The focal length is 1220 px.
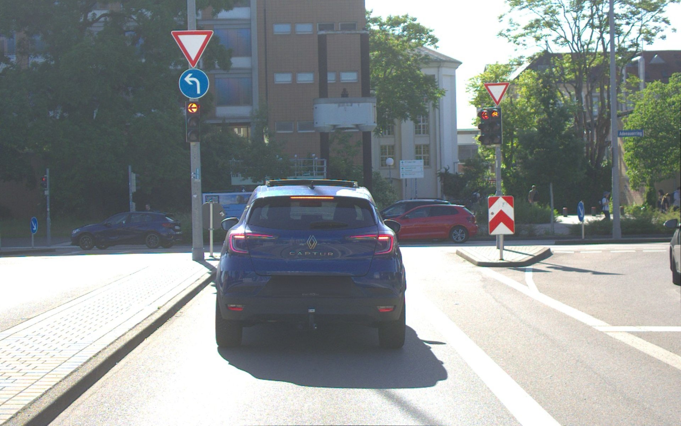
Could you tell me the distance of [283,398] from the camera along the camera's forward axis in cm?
888

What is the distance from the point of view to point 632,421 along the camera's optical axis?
8.18 meters

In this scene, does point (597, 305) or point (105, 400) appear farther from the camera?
point (597, 305)

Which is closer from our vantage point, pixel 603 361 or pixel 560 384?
pixel 560 384

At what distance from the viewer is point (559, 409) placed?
8.64 m

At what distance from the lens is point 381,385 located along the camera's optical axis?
31.2 feet

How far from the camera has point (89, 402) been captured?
28.5ft

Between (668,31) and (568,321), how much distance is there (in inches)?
2714

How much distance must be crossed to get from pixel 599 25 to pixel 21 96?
36.3m

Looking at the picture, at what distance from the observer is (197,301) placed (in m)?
16.0

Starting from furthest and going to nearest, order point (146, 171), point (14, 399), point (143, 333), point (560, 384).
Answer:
1. point (146, 171)
2. point (143, 333)
3. point (560, 384)
4. point (14, 399)

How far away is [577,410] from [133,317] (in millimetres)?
6317

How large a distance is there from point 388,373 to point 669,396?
2324 millimetres

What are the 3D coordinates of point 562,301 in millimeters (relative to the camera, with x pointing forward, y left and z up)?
(16879, -3109, -1282)

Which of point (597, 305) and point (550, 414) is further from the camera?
point (597, 305)

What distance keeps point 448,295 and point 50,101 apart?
1818 inches

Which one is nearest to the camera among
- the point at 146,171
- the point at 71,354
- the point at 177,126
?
the point at 71,354

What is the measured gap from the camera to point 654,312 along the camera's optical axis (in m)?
15.4

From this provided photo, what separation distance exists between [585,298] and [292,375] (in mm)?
8352

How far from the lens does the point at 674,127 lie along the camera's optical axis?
55.1m

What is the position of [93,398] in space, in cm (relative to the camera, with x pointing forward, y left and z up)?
(886, 178, -137)

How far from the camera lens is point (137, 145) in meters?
64.7

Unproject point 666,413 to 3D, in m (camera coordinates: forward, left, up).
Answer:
(8.46, -2.28, -1.42)
